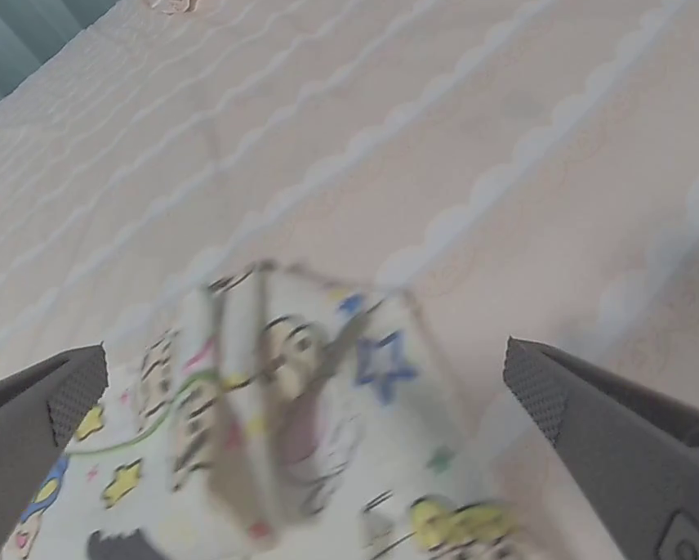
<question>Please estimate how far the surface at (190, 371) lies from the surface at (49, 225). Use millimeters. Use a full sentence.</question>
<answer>A string stretched from the surface at (190, 371) to the surface at (49, 225) would measure 259 millimetres.</answer>
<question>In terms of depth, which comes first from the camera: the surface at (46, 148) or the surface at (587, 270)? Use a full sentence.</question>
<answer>From the camera's viewpoint, the closer of the surface at (46, 148) and the surface at (587, 270) is the surface at (587, 270).</answer>
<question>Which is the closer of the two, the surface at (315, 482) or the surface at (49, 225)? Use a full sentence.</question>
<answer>The surface at (315, 482) and the surface at (49, 225) differ in depth, and the closer of them is the surface at (315, 482).</answer>
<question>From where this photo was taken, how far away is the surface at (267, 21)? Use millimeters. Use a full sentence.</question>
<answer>From the lens, the surface at (267, 21) is about 364 millimetres away.</answer>
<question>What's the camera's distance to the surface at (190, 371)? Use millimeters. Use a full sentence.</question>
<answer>Looking through the camera, the surface at (190, 371) is about 202 millimetres away.</answer>
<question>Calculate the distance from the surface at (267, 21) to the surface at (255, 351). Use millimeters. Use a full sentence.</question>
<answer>The Euclidean distance from the surface at (267, 21) to the surface at (255, 351) measures 337 millimetres.</answer>
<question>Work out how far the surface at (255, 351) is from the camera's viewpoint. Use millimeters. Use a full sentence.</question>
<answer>The range from the camera to the surface at (255, 351) is 192 millimetres.</answer>
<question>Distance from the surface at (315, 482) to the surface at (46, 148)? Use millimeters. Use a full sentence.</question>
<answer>The surface at (46, 148) and the surface at (315, 482) are 540 millimetres apart.</answer>
